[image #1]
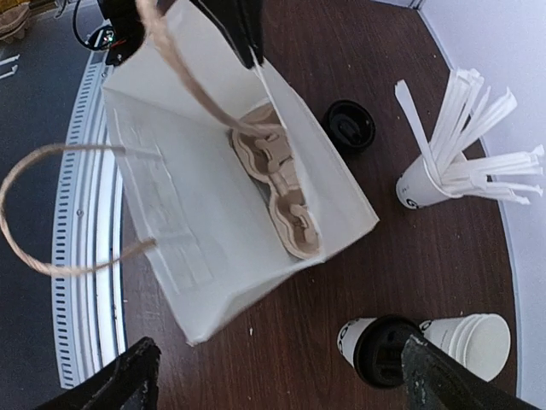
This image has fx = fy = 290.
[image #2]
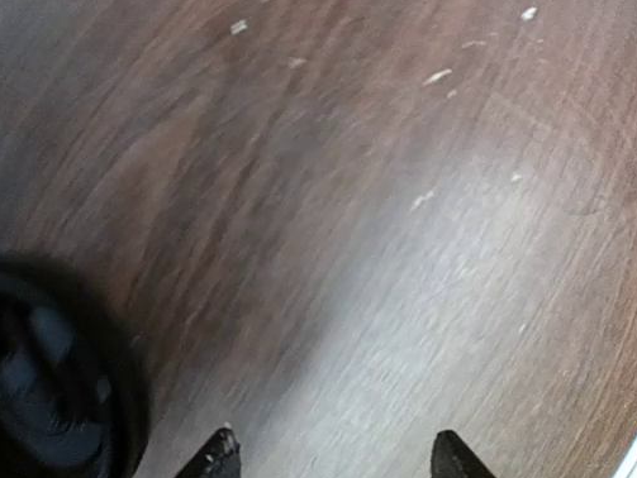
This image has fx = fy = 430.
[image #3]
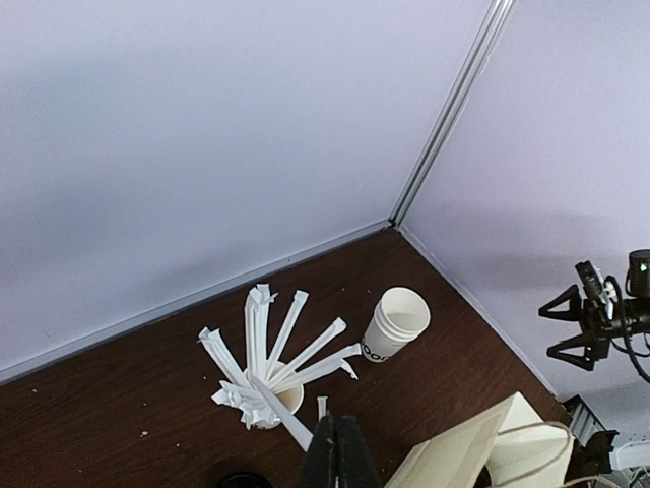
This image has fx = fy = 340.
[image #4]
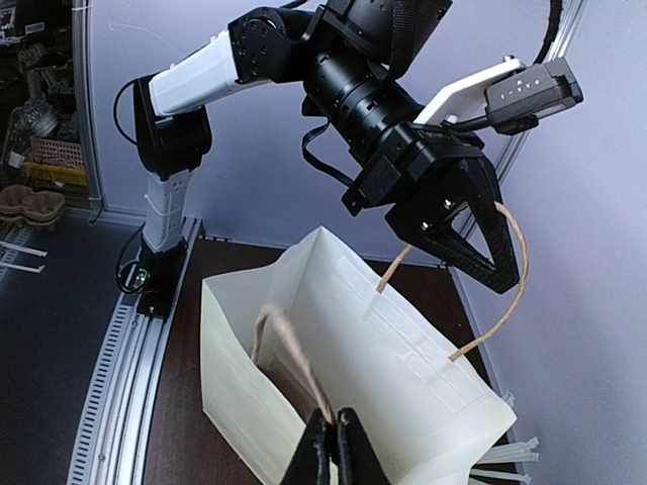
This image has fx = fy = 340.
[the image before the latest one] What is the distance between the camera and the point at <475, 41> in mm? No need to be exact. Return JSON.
{"value_mm": 602}

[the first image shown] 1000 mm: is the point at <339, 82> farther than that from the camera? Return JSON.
{"value": false}

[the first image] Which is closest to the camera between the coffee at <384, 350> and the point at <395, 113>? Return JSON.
{"value": "coffee at <384, 350>"}

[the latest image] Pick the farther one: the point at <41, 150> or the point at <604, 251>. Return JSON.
{"value": "point at <41, 150>"}

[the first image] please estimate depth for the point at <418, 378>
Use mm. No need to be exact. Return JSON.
{"value_mm": 78}

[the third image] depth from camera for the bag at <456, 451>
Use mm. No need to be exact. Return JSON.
{"value_mm": 343}

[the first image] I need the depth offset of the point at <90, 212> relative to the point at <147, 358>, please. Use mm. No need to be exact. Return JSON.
{"value_mm": 302}

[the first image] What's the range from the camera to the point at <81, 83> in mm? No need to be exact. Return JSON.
{"value_mm": 447}

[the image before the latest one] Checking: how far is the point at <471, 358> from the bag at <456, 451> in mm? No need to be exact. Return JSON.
{"value_mm": 378}

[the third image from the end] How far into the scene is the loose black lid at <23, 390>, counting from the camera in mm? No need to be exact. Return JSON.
{"value_mm": 113}

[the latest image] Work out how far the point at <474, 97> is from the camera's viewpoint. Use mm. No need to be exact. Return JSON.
{"value_mm": 171}

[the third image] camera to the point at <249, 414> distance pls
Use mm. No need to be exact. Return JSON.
{"value_mm": 291}

